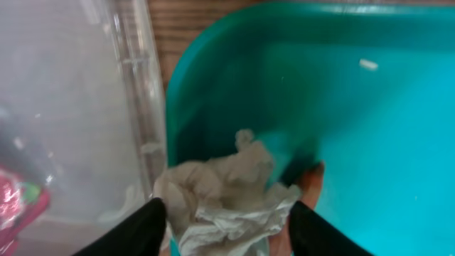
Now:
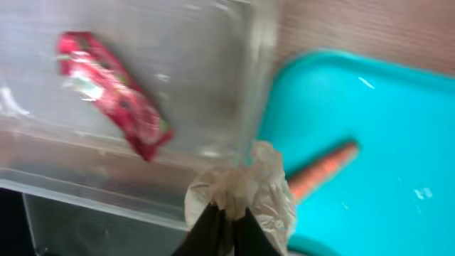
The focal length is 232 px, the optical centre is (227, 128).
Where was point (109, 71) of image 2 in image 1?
out of view
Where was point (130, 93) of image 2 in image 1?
out of view
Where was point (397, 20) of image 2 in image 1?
out of view
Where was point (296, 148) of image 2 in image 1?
hidden
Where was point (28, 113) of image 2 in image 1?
out of view
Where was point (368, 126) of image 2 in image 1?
[381, 149]
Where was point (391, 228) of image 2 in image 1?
out of view
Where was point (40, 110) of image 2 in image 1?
out of view
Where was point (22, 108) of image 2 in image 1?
out of view
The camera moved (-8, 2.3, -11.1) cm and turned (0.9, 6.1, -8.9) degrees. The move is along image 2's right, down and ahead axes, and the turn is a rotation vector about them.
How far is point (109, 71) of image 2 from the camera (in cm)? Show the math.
Same point in image 1: out of view, so can't triangulate
Estimated depth ≈ 23.2 cm
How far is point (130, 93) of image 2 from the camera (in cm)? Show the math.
Same point in image 1: out of view, so can't triangulate
Estimated depth ≈ 23.3 cm
